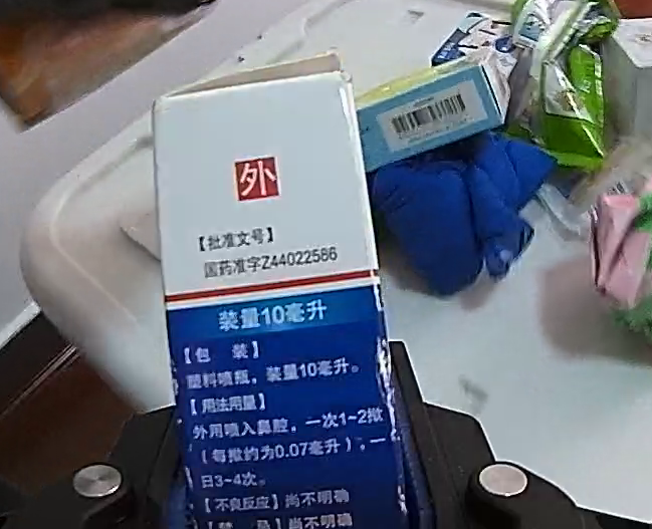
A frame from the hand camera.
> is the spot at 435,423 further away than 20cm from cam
Nope
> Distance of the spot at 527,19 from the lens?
About 36.1cm
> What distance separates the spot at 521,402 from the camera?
About 27.5cm
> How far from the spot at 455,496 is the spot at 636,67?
About 32.3cm
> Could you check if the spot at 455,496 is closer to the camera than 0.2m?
Yep
